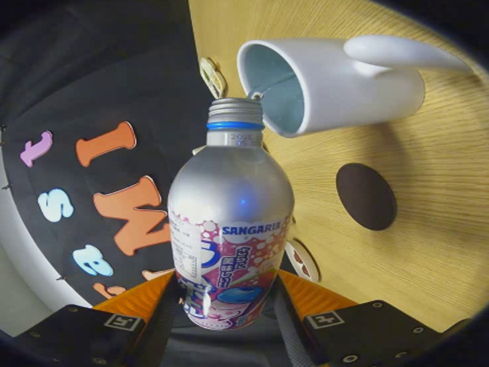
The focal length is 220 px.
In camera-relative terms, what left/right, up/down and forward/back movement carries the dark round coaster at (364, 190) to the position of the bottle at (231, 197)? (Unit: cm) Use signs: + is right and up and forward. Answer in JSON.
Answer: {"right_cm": -15.8, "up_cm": -0.8, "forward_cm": -11.5}
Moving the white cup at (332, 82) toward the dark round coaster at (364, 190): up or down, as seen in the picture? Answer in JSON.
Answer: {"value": "down"}
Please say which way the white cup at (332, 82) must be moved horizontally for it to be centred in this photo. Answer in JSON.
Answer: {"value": "left"}
